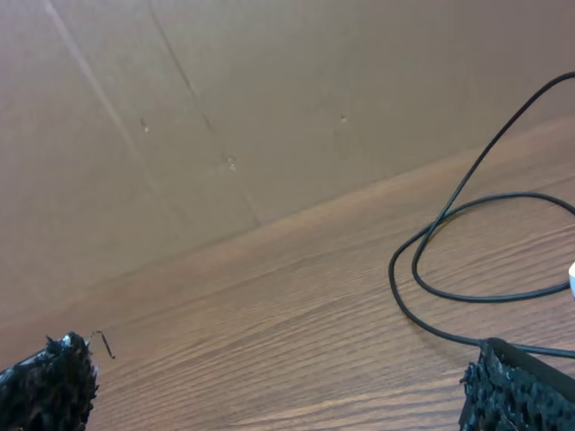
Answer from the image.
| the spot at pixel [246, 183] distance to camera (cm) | 64.2 |
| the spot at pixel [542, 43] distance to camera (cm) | 51.7 |
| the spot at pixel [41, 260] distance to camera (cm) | 74.7 |
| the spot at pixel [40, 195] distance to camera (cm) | 68.8 |
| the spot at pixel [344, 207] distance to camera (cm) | 59.3 |
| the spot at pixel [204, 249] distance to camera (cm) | 68.7 |
